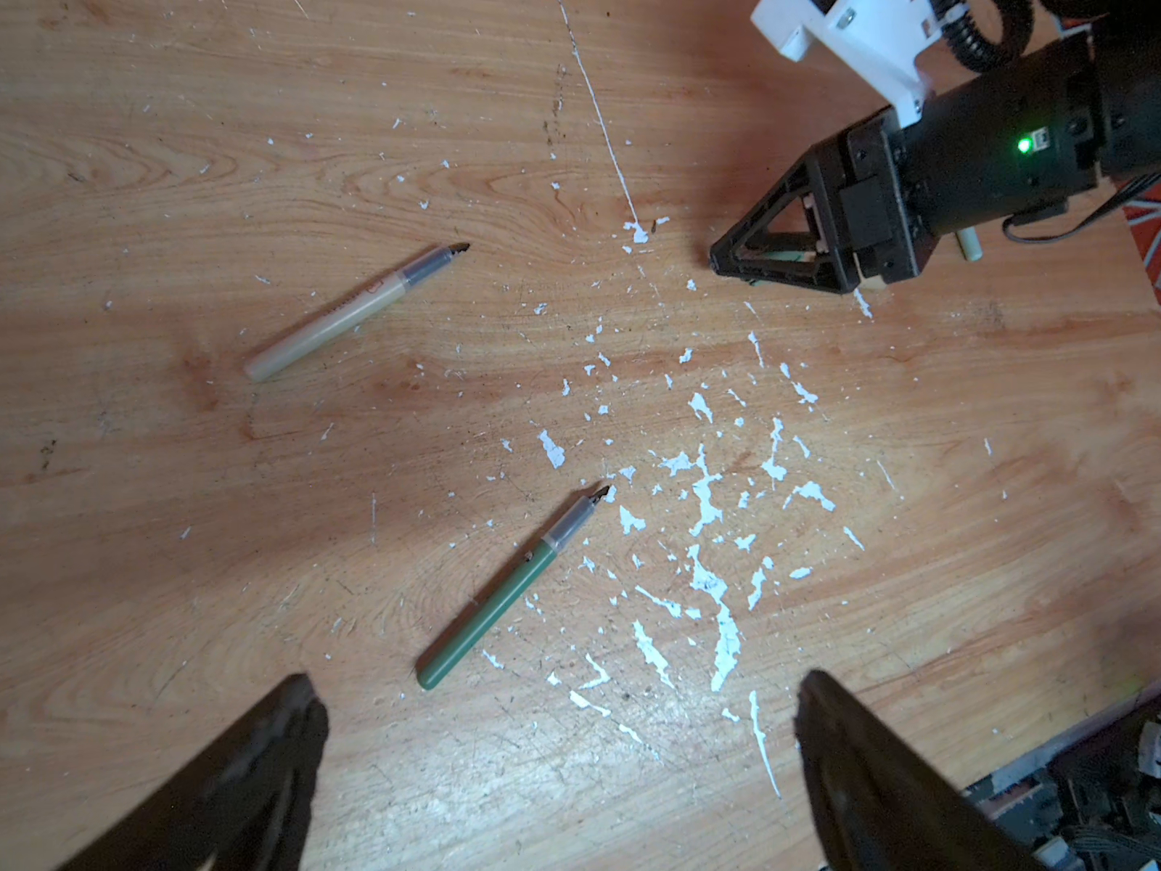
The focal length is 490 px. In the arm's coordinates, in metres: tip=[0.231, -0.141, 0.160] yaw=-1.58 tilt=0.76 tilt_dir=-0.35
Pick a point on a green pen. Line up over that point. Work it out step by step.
Green pen: at (558, 536)
Where the gripper would land: (456, 611)
Offset right in the image ≈ 0.048 m
Offset up in the image ≈ 0.031 m
Image right, in the arm's axes = (cos(yaw), sin(yaw)) = (cos(-1.58), sin(-1.58)) = (-0.009, -1.000)
Image up, in the arm's axes = (-sin(yaw), cos(yaw)) = (1.000, -0.009)
Move = offset right × image right + offset up × image up = 0.048 × (-0.009, -1.000) + 0.031 × (1.000, -0.009) = (0.031, -0.048) m
Goal = tip + move = (0.231, -0.141) + (0.031, -0.048) = (0.262, -0.189) m
Distance to move = √(0.031² + (-0.048)²) = 0.057 m
Lined up before the move (within 0.02 m)? 0.057 ≥ 0.02, so no
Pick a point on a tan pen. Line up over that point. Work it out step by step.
Tan pen: at (364, 303)
Where the gripper would land: (456, 611)
Offset right in the image ≈ -0.051 m
Offset up in the image ≈ 0.134 m
Image right, in the arm's axes = (cos(yaw), sin(yaw)) = (cos(-1.58), sin(-1.58)) = (-0.009, -1.000)
Image up, in the arm's axes = (-sin(yaw), cos(yaw)) = (1.000, -0.009)
Move = offset right × image right + offset up × image up = -0.051 × (-0.009, -1.000) + 0.134 × (1.000, -0.009) = (0.134, 0.050) m
Goal = tip + move = (0.231, -0.141) + (0.134, 0.050) = (0.365, -0.091) m
Distance to move = √(0.134² + 0.050²) = 0.143 m
Lined up before the move (within 0.02 m)? 0.143 ≥ 0.02, so no
